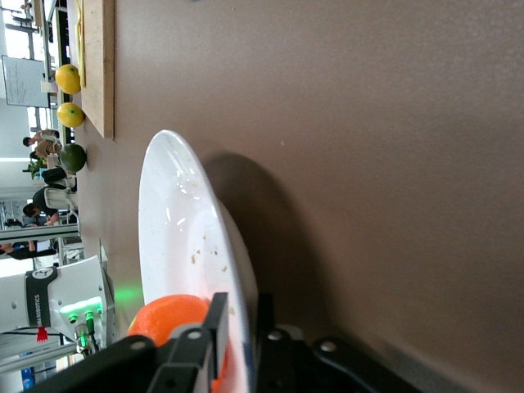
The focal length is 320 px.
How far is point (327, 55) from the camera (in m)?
0.135
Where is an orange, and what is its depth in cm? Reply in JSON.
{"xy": [66, 74], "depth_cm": 77.8}
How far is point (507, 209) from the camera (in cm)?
8.6
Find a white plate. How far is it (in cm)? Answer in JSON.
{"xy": [193, 254], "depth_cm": 24.9}
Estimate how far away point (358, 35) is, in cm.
12.2
